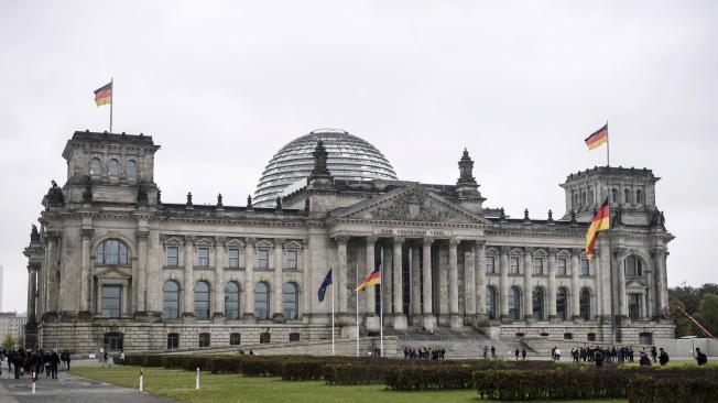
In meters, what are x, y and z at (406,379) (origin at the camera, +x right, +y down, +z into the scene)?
(2.11, 7.82, 44.53)

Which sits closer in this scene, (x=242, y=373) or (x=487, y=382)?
(x=487, y=382)

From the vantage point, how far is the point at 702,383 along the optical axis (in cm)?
3027

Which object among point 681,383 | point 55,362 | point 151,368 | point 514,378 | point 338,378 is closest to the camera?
point 681,383

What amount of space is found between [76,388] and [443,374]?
1800cm

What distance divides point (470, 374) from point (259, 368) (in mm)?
17421

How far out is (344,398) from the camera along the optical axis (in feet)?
134

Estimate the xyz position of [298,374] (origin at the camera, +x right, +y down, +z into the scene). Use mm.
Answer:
(-3258, 9414, 55000)

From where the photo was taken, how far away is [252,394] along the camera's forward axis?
4316 cm

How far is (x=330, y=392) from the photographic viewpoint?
145ft

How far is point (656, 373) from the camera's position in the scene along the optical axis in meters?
38.5

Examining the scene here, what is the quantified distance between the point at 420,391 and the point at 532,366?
783 cm

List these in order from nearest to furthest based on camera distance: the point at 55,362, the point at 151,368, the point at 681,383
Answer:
1. the point at 681,383
2. the point at 55,362
3. the point at 151,368

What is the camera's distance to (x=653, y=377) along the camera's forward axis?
34.4m

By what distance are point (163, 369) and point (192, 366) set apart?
14.8ft

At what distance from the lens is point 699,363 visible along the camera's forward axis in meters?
57.3

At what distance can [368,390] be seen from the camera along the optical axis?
151 ft

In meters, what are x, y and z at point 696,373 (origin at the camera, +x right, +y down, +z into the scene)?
(12.67, 6.47, 38.03)

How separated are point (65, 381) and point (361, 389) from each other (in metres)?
19.1

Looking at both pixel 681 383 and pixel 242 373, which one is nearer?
pixel 681 383

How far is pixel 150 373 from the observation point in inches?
2507

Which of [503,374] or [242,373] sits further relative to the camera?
[242,373]

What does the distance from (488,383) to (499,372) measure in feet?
2.07
